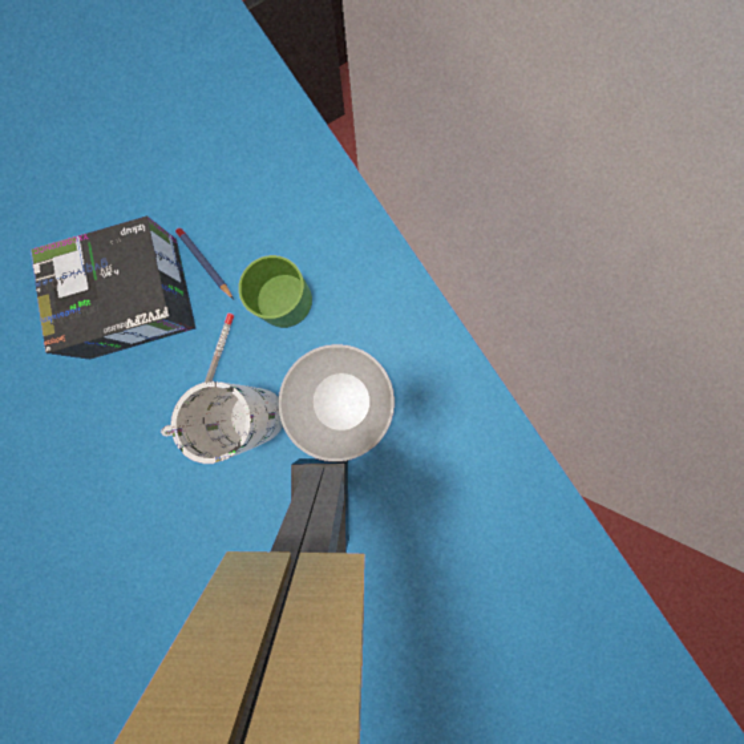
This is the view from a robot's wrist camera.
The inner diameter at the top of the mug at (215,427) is 0.062 m.
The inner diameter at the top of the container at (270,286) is 0.068 m.
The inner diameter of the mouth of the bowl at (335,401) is 0.118 m.
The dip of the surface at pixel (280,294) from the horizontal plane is 0 degrees.
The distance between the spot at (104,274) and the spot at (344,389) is 0.301 m.
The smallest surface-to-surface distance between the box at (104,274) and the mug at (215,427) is 0.103 m.
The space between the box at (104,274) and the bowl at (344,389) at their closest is 0.145 m.
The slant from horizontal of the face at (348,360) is 53 degrees.
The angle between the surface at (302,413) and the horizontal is 51 degrees.
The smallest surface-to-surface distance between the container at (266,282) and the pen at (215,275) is 0.028 m.
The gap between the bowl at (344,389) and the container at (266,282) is 0.048 m.
